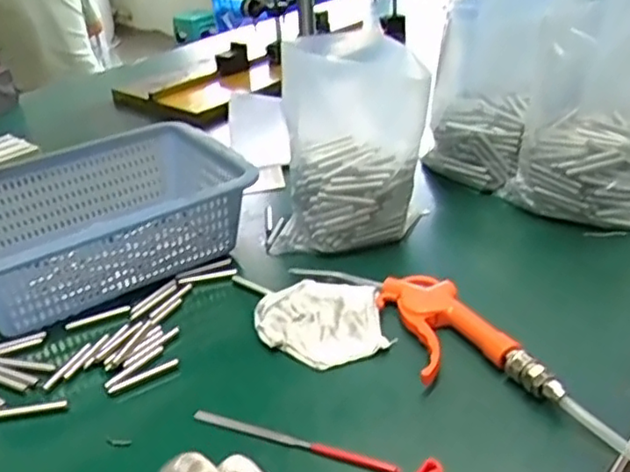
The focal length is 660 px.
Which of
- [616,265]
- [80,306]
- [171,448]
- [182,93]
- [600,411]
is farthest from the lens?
[182,93]

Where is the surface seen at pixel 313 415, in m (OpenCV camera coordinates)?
(-0.001, 0.133, 0.488)

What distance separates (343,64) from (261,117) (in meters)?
0.508

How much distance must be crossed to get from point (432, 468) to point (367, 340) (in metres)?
0.137

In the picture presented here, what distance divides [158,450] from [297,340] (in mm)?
143

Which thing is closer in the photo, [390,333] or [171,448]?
[171,448]

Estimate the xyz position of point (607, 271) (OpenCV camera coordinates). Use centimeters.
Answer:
(32.1, 3.9, 72.3)

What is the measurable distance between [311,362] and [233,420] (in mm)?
86

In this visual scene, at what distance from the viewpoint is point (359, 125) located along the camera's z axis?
0.676 metres

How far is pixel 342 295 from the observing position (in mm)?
611

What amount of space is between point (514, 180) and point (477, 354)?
280mm

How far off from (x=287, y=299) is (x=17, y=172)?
0.364 metres

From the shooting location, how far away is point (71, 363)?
56.3cm

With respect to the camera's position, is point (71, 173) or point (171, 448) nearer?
point (171, 448)

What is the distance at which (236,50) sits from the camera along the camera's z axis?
1292 millimetres

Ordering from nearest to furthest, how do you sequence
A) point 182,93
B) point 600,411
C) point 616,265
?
point 616,265, point 600,411, point 182,93

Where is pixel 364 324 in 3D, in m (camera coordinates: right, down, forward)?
(0.043, 0.076, 0.570)

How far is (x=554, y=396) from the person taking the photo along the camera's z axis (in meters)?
0.470

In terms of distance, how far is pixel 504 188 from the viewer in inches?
30.43

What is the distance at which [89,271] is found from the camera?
69.7 cm

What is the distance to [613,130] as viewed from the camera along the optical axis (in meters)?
0.701

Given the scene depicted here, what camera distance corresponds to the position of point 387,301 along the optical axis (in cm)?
59.5

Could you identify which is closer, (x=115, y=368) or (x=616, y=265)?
(x=115, y=368)
